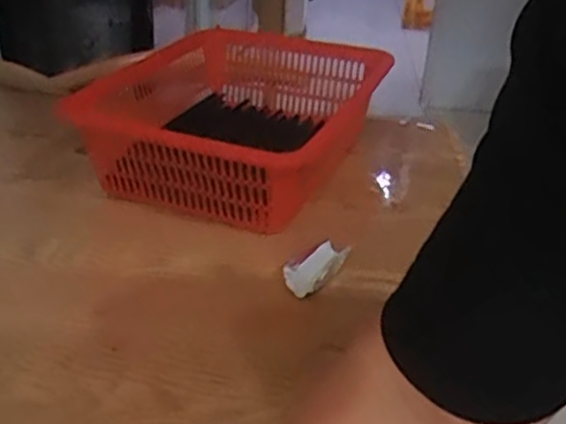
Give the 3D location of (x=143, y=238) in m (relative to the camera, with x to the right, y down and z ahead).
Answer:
(-0.155, 0.030, 0.778)

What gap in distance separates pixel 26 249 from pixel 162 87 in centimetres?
35.6

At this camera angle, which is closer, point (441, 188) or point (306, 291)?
point (306, 291)

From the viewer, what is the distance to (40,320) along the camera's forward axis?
2.028ft

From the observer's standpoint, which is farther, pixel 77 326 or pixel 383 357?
pixel 77 326

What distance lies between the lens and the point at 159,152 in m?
0.724

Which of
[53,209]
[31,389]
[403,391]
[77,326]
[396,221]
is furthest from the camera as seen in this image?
[396,221]

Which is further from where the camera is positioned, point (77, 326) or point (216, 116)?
point (216, 116)

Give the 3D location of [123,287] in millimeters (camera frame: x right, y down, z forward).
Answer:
(-154, 73, 678)

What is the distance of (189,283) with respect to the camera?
0.695 meters

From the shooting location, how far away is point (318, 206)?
2.678ft

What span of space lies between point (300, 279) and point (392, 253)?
0.220 meters

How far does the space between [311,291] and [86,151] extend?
38.9 cm

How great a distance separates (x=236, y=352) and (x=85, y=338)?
0.131m

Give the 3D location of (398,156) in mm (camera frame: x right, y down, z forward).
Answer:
(147, -70, 900)

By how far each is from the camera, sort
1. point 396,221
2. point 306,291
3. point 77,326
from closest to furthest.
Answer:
point 77,326 < point 306,291 < point 396,221

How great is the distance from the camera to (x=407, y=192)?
906 mm

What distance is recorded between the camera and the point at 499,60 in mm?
2544

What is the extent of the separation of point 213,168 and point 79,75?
2.132 feet

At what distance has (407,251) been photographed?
88.1cm

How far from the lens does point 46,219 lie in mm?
781

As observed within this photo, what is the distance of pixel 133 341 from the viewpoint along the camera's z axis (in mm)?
614

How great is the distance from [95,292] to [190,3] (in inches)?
86.23
